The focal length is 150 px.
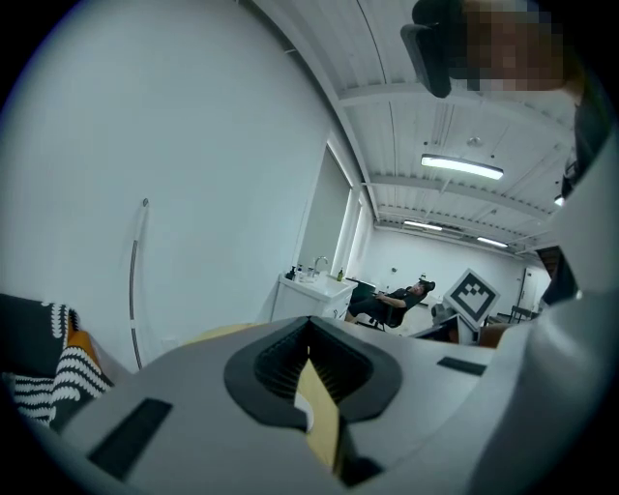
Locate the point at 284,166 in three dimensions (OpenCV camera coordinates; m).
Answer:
(-0.186, -0.608, 1.022)

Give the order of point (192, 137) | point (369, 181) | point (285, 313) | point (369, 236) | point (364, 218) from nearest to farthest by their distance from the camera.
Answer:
point (192, 137), point (285, 313), point (369, 181), point (364, 218), point (369, 236)

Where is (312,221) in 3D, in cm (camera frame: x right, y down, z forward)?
(4.3, -30.1, 174.5)

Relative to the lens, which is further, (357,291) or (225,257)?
(357,291)

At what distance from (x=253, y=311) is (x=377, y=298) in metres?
1.56

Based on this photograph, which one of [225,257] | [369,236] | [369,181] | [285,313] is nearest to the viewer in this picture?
[225,257]

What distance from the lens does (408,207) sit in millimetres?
3543

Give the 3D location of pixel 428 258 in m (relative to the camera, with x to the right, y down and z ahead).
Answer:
(3.692, 0.368, 3.780)

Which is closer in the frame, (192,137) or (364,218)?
(192,137)

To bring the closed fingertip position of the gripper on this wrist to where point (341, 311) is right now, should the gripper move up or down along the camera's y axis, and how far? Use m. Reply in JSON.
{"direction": "down", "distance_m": 0.661}

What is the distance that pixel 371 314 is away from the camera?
5.665 ft

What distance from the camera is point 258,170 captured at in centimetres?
84.5

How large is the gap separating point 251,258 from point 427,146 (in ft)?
8.45

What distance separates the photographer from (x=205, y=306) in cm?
70.8

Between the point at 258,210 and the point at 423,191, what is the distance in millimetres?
3390

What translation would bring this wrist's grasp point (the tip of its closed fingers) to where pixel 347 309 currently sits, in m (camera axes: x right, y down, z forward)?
(0.505, 0.793, 1.724)

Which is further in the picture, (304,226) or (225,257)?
(304,226)

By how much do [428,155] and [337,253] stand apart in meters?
2.14

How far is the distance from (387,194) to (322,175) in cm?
240.4

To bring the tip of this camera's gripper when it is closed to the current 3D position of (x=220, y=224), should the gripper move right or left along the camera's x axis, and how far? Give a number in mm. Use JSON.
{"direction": "left", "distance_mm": 492}

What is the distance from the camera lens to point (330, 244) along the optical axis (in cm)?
235.4

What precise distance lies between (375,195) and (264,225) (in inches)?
136.05

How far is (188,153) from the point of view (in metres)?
0.49

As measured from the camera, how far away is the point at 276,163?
3.103 ft

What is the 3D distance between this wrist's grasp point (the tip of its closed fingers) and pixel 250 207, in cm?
89.3

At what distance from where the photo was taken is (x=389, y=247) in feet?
14.27

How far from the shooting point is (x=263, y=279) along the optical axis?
3.527 feet
